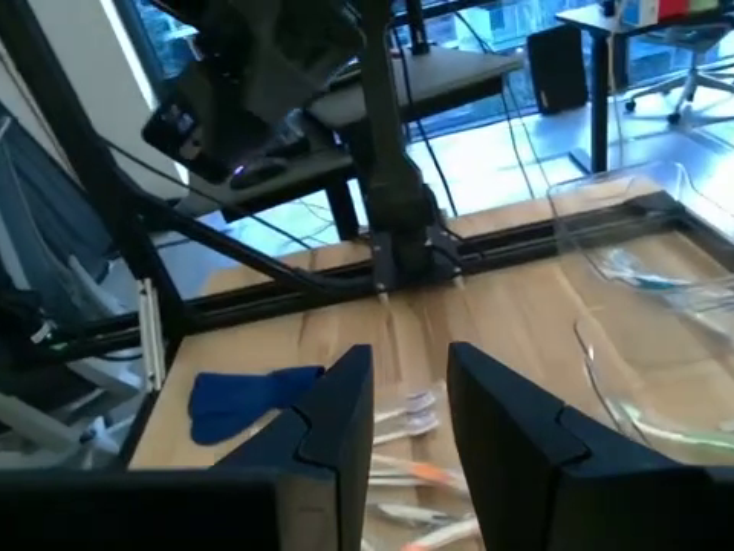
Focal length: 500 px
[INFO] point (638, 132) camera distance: 309 cm
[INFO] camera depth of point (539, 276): 66 cm
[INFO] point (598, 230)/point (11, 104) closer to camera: Point (598, 230)
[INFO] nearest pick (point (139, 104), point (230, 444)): Point (230, 444)
